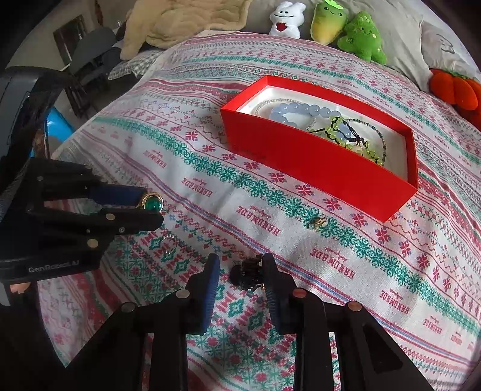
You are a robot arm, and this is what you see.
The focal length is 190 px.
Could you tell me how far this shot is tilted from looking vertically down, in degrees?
35
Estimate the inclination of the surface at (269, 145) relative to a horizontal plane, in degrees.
89
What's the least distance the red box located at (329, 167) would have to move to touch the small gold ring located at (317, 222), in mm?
25
